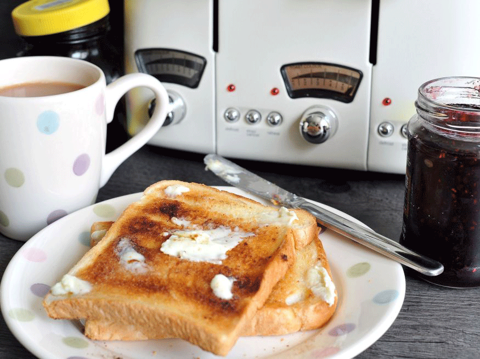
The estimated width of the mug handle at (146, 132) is 36 millimetres.
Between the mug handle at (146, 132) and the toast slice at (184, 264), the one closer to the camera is the toast slice.
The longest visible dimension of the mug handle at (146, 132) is 75 millimetres.
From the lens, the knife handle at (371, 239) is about 479 millimetres away.
